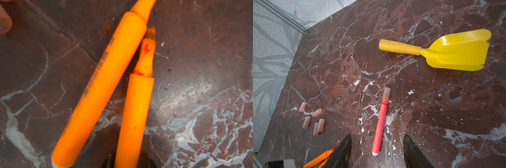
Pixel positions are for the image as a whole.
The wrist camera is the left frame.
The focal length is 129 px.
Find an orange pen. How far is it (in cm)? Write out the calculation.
Location: (134, 109)
Opposite edges: (122, 116), (146, 121)
Apparent size = √((146 − 122)² + (121 − 116)²) = 25 px
Real size ≈ 1.4 cm
Distance from the camera = focal length × real size ÷ apparent size = 129 × 1.4 ÷ 25 = 7.2 cm
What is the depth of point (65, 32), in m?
0.079
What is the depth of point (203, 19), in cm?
8.1
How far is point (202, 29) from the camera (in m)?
0.083
